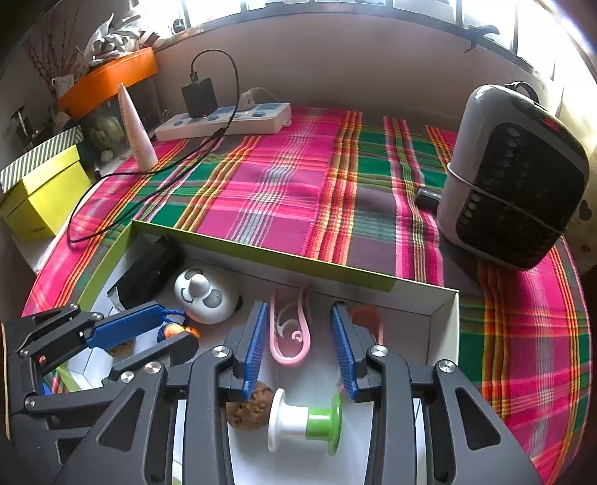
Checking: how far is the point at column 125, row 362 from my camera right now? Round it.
Approximately 0.08 metres.
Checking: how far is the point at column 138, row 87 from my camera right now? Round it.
Approximately 0.32 metres.
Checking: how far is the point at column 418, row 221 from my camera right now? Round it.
Approximately 0.17 metres.
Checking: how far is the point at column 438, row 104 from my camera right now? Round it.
Approximately 0.31 metres.
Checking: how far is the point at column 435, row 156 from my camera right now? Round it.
Approximately 0.24 metres.
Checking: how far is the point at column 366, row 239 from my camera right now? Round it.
Approximately 0.17 metres.
